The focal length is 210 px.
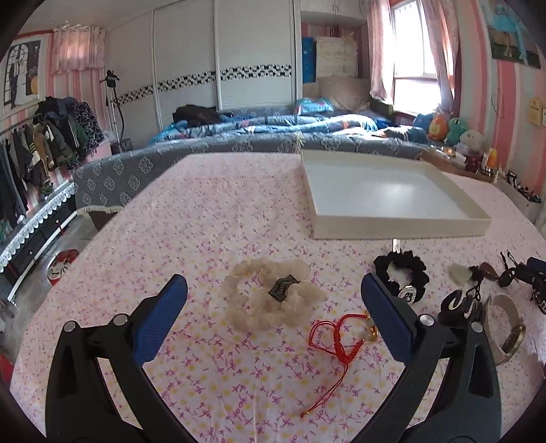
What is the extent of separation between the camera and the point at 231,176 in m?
0.401

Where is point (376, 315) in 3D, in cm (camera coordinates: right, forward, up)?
(4.9, 8.3, -4.6)

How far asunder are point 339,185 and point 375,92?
2.211 metres

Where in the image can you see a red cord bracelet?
(335,335)

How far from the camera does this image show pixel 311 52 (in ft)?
7.046

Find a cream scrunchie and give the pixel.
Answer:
[273,298]

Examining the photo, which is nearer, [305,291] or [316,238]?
[305,291]

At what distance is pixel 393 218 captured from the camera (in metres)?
0.222

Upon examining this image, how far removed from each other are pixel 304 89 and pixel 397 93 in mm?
1185

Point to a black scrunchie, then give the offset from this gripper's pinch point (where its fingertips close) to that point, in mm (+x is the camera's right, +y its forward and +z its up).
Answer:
(403, 274), offset (141, 60, -27)

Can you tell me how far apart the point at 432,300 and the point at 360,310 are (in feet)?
0.278

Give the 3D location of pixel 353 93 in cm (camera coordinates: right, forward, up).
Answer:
(97.3, 210.1, 150.1)

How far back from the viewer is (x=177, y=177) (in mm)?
408

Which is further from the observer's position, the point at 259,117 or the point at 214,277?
the point at 259,117

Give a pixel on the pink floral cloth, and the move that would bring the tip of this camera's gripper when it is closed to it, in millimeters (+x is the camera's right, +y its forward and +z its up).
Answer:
[212, 211], offset (-87, 166, 43)

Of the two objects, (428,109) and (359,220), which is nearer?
(359,220)

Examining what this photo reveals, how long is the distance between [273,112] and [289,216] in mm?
2354

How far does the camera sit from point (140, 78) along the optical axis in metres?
2.109

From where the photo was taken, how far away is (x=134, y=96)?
2.257 m

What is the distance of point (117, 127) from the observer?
7.646ft

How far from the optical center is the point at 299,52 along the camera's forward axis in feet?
6.637
